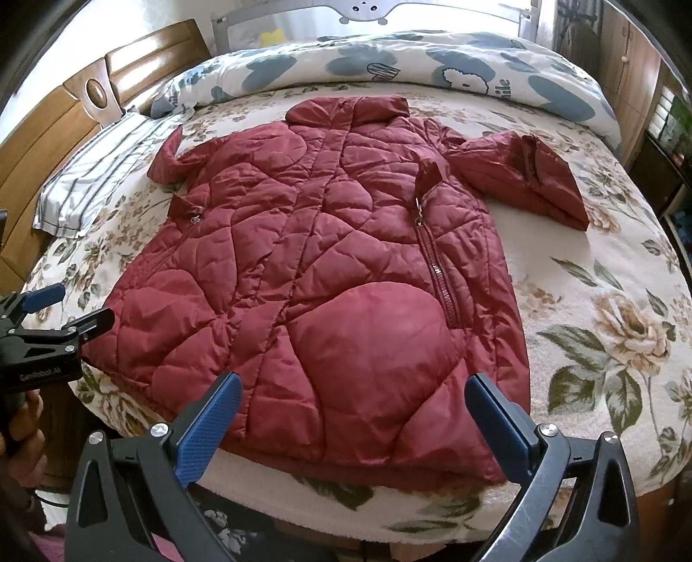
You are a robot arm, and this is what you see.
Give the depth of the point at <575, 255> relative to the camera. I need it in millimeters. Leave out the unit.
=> 287
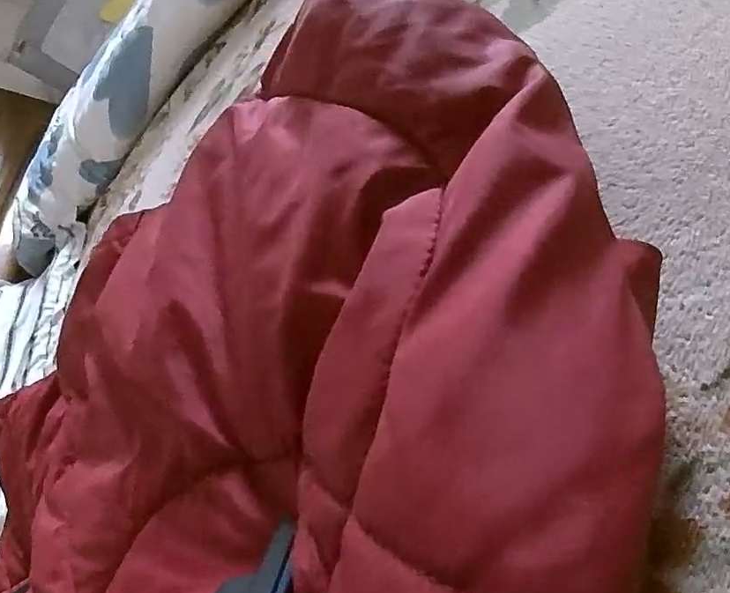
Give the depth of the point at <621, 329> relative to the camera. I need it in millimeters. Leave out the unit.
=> 84
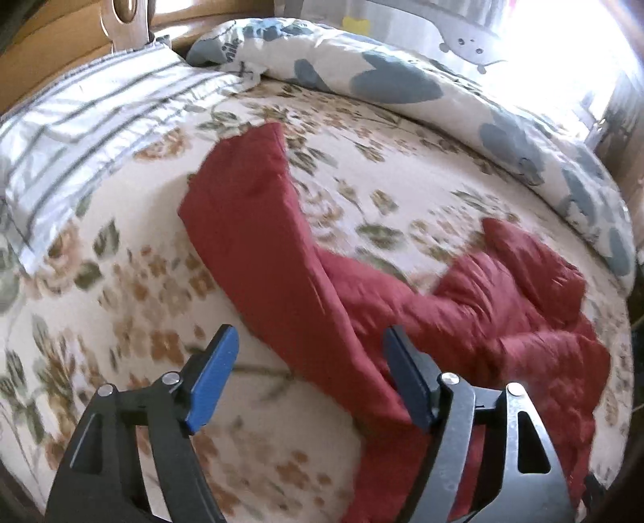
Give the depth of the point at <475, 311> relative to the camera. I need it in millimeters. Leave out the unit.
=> 179
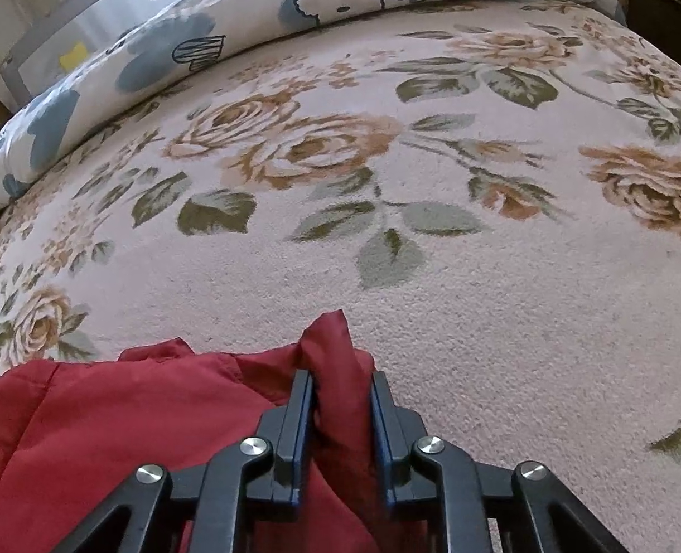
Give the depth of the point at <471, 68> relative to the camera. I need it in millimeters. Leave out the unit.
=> 323
